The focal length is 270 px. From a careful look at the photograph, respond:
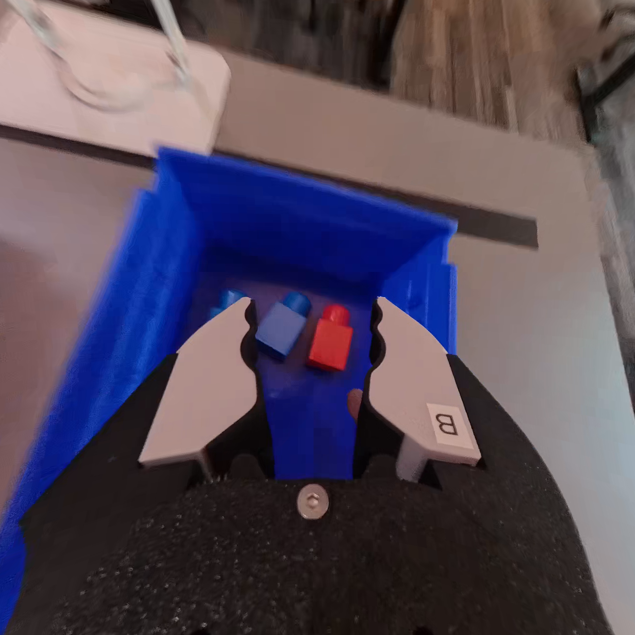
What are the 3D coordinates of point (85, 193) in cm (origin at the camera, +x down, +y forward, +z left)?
(-11.9, 25.7, 22.3)

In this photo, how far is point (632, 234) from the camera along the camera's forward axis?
141.3 centimetres

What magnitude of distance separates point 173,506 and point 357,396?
0.20 m

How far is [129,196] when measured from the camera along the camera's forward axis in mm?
264

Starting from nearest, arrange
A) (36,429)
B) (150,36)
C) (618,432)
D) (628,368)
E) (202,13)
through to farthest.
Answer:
(36,429), (618,432), (150,36), (628,368), (202,13)

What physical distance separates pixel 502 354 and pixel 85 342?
1.177 ft

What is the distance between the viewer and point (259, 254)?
265mm

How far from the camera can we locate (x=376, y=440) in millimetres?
72

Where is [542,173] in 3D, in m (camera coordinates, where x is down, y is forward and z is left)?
(-0.206, 0.380, -0.320)

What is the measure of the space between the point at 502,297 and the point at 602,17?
3190mm

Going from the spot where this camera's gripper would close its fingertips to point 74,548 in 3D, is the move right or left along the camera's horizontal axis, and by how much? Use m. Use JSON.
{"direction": "left", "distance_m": 0.041}

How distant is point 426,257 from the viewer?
21.8 cm

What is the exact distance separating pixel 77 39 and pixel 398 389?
0.48 m

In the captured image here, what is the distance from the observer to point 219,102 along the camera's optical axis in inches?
12.11

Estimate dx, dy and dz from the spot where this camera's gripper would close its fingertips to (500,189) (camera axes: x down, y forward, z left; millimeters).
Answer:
(-163, 213, -247)

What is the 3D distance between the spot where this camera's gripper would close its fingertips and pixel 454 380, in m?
0.08

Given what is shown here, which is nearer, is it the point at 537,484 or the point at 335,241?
the point at 537,484

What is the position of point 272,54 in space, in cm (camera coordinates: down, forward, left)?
(-128.5, 130.3, 21.9)

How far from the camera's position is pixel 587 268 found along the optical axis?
346 millimetres

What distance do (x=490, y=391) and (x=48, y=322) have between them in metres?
0.42

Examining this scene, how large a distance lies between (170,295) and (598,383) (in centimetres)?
45.4

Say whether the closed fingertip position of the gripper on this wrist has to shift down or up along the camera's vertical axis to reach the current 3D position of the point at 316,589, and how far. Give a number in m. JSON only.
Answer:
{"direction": "down", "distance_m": 0.050}

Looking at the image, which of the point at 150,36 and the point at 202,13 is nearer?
the point at 150,36

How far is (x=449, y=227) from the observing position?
0.640ft

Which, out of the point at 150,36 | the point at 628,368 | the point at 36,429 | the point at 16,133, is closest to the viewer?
the point at 36,429

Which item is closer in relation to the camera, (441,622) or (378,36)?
(441,622)

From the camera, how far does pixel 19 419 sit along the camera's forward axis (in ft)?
0.67
